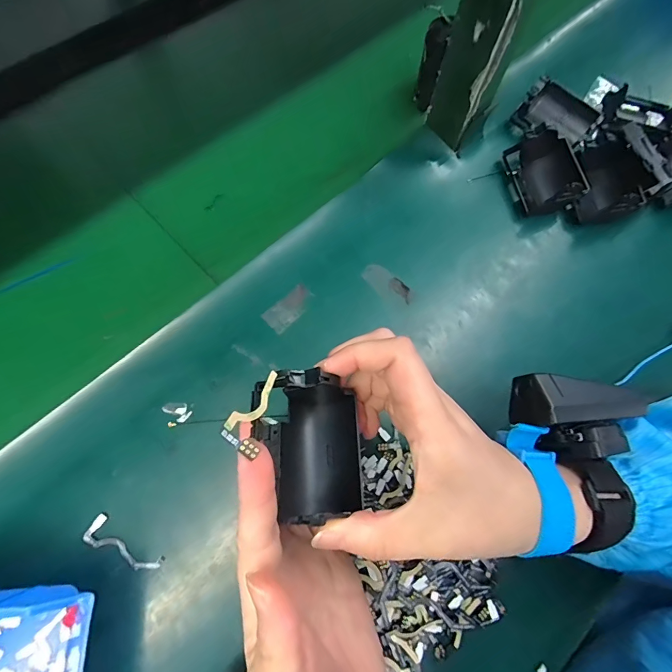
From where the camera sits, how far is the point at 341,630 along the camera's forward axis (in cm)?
18.5

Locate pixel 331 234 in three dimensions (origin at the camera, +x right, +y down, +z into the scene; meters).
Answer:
(-0.004, -0.090, 0.334)

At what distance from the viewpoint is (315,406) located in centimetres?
21.2

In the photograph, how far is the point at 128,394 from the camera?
0.910 ft

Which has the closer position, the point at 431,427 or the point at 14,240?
the point at 431,427

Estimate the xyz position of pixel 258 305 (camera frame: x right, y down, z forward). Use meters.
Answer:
(-0.063, -0.025, 0.307)

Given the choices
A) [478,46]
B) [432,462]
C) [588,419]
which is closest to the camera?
[432,462]

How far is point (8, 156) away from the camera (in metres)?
0.400

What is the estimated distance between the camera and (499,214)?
0.360 metres

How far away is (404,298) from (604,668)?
26.5cm

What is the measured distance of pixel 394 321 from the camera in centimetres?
31.3

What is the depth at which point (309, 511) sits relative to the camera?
0.187 metres

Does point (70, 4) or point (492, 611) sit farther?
point (70, 4)

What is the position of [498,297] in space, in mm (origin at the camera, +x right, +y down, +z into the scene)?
(142, -34, 329)

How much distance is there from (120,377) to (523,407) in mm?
275

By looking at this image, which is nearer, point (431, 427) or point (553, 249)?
point (431, 427)

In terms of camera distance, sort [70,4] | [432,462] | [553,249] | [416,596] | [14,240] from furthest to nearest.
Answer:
1. [70,4]
2. [14,240]
3. [553,249]
4. [416,596]
5. [432,462]

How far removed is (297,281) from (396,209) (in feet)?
0.389

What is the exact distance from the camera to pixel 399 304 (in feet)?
1.046

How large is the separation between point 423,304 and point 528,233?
13.2 cm

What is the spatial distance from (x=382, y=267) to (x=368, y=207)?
0.064 meters

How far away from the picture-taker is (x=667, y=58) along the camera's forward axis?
1.842 ft

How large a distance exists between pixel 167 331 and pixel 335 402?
0.515 feet
